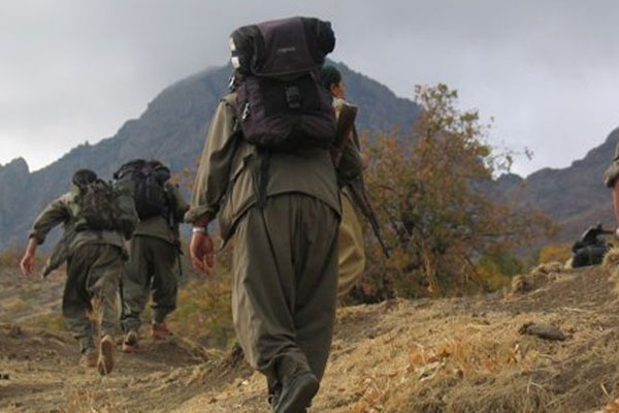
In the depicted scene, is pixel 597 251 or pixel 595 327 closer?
pixel 595 327

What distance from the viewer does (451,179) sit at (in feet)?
78.3

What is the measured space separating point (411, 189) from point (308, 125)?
18419 mm

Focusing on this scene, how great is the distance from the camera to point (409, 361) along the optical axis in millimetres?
5977

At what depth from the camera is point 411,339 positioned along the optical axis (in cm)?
718

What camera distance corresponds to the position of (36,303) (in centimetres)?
4131

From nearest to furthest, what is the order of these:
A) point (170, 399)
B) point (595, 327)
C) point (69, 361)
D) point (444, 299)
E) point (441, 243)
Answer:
1. point (595, 327)
2. point (170, 399)
3. point (444, 299)
4. point (69, 361)
5. point (441, 243)

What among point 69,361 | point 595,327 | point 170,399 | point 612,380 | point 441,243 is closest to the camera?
point 612,380

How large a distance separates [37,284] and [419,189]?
26.3m

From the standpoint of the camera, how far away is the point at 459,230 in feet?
75.5

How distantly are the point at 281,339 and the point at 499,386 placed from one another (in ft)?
3.72

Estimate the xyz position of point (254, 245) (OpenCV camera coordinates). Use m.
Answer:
(-0.25, 0.17, 4.48)

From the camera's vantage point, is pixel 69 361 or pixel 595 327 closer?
pixel 595 327

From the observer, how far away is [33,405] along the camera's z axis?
328 inches

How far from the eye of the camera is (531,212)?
2577 cm

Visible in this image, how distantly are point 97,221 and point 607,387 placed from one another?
266 inches

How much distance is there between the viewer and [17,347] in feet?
40.7

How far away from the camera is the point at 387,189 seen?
74.1ft

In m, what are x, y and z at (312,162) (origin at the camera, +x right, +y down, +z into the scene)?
(0.01, -0.20, 4.67)

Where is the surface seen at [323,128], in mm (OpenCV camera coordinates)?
(63, -352, 4527)

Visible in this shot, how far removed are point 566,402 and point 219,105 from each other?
2100 mm

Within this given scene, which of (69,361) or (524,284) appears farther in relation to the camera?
(69,361)

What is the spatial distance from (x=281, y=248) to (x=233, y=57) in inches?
36.0
